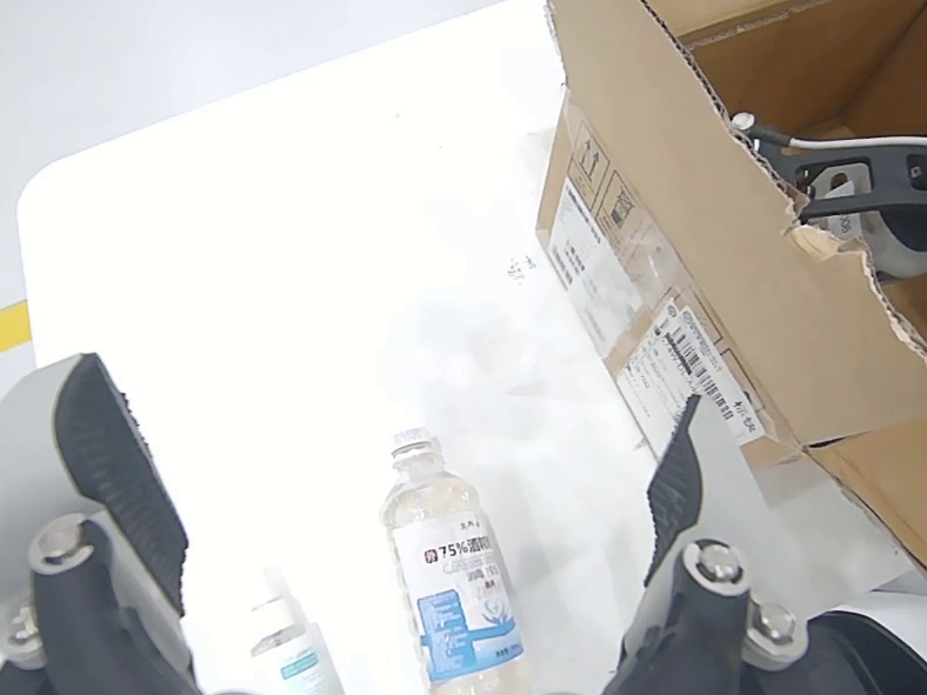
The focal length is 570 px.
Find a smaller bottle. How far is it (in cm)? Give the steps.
Pixel: (300, 680)
Edges: (259, 670), (324, 645)
Apparent size = sqrt((324 - 259)^2 + (670 - 645)^2) = 70 px
True size: about 4.3 cm
Distance = focal length * true size / apparent size = 570 * 4.3 / 70 = 35.0 cm
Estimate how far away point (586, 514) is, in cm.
40.0
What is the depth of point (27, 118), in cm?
142.6
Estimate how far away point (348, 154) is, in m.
0.514
